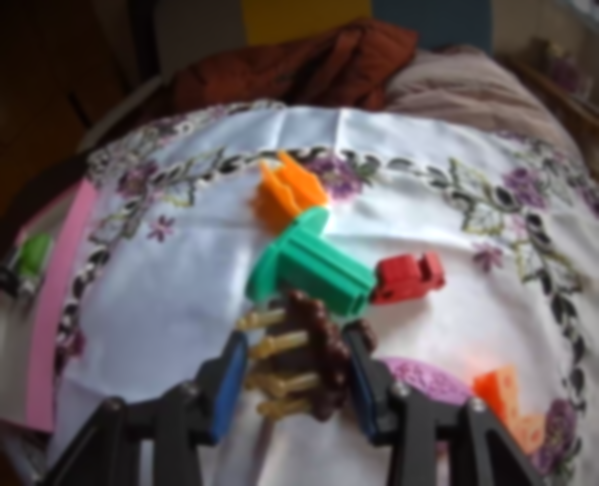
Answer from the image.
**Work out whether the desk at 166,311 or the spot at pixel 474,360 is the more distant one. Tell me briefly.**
The desk at 166,311.

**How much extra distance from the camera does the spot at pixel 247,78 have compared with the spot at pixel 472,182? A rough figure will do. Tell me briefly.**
Close to 301 mm.

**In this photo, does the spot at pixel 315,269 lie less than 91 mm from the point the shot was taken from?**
nope

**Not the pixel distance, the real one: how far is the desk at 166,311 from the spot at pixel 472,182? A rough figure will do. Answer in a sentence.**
I get 282 mm.

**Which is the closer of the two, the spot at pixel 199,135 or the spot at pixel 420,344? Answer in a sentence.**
The spot at pixel 420,344 sits closer.

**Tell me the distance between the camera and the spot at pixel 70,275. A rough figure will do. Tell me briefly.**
200 mm from the camera.

